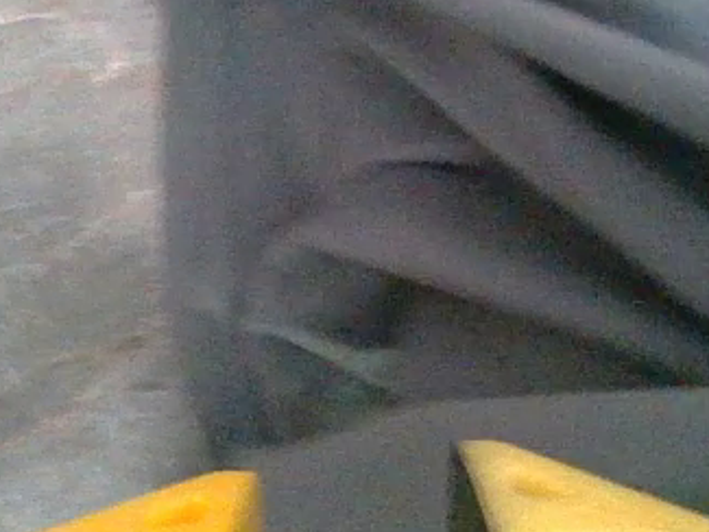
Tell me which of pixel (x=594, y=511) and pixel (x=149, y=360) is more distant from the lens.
Pixel (x=149, y=360) is further.

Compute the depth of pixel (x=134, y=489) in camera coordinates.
Pixel (x=134, y=489) sits about 257 mm away.

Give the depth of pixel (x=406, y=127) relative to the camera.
The camera is 253 mm from pixel (x=406, y=127).

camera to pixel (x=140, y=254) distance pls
251 mm.

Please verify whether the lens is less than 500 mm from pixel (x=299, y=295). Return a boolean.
True

